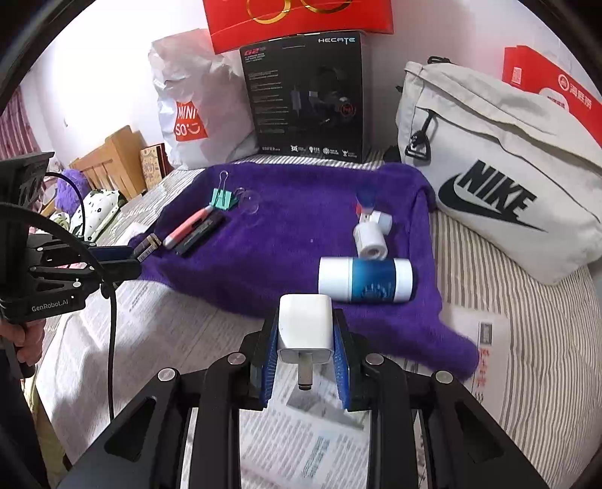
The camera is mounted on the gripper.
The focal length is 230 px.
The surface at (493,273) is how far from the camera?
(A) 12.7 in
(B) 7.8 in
B
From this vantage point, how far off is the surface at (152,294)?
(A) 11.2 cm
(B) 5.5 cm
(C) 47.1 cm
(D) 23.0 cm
D
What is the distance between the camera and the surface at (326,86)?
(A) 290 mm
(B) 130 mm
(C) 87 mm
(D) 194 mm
A
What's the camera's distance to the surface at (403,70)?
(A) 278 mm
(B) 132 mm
A
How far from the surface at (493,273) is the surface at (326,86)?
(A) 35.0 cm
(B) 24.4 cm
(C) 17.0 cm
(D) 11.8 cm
A
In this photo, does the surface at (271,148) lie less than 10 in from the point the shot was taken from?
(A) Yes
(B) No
B
